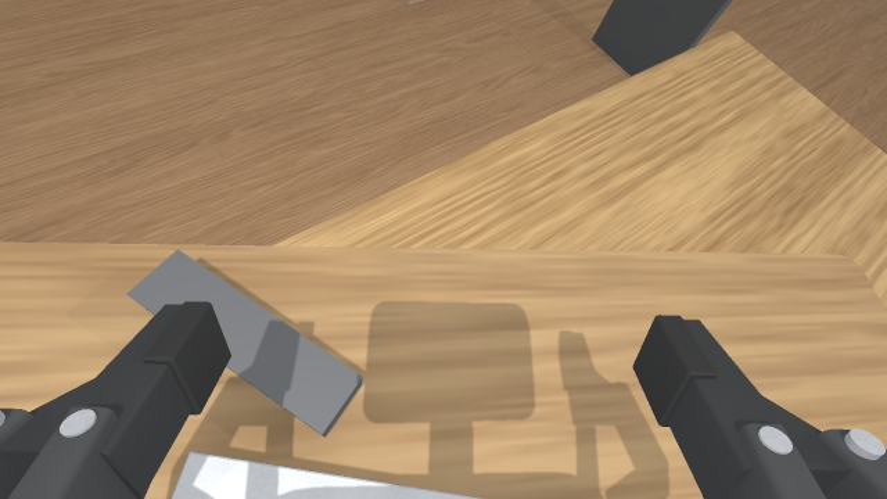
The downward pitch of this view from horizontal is 61 deg.
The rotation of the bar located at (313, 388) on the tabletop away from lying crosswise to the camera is 31 deg.
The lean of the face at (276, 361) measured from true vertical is 90 deg.
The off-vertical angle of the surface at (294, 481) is 90 deg.
